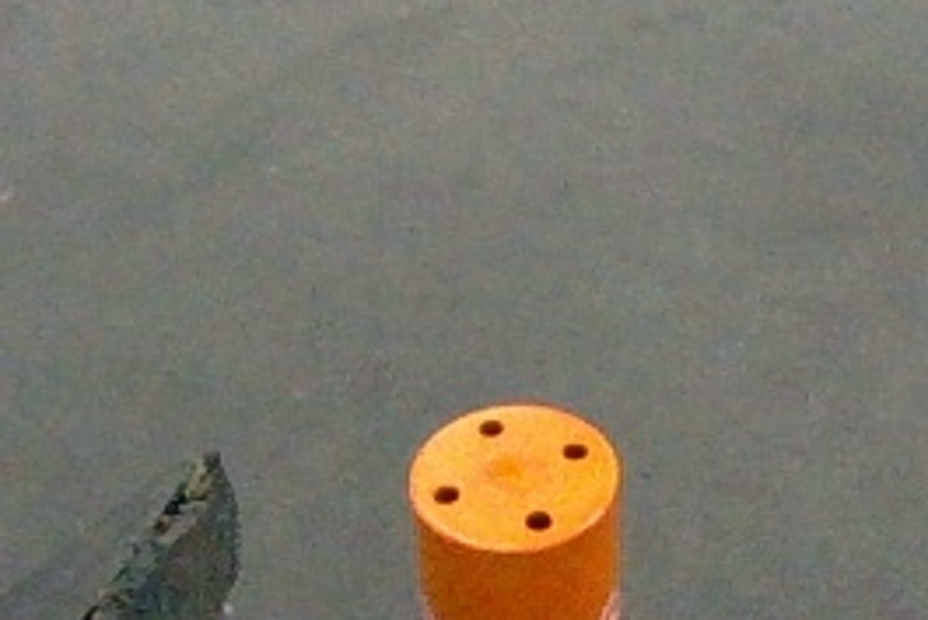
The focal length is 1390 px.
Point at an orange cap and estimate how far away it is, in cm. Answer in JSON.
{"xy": [513, 492], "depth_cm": 29.8}
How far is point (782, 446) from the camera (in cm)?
43.3
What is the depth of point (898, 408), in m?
0.450
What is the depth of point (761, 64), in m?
0.684
